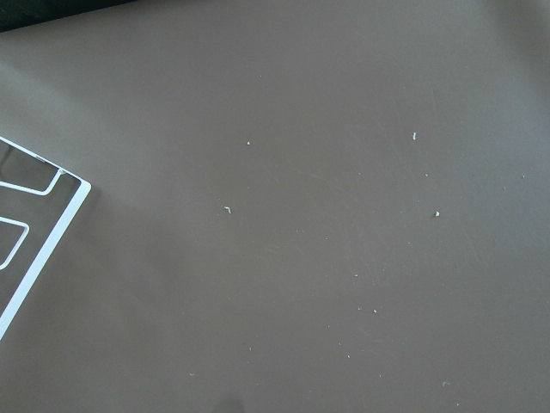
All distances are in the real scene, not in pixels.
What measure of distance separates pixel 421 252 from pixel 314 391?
0.14 m

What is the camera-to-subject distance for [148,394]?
32.0cm

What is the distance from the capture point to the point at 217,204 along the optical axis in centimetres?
35.0

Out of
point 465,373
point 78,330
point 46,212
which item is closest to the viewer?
point 465,373

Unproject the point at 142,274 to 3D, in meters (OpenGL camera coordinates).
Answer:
(-0.114, -0.056, -0.341)

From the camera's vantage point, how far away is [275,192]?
1.142ft

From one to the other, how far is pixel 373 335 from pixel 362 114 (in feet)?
0.62

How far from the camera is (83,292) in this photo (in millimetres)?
341

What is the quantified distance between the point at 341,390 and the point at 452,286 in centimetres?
12.1

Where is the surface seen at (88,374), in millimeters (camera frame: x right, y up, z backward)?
(-153, -136, -327)

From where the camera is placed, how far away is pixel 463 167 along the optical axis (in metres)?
0.34

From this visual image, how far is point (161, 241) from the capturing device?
346mm

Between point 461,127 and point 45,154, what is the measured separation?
1.239 ft

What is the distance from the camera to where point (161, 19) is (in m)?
0.39

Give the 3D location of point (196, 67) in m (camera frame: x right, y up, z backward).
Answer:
(-0.075, 0.134, -0.380)

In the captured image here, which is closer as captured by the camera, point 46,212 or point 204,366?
point 204,366

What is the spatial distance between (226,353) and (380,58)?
0.29 meters

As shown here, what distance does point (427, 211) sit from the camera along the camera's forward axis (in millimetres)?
335

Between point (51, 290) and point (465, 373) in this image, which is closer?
point (465, 373)

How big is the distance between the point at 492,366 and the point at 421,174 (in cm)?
16.1

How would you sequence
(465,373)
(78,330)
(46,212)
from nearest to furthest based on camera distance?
(465,373), (78,330), (46,212)

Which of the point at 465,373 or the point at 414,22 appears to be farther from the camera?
the point at 414,22

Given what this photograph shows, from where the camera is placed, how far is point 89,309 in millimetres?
338
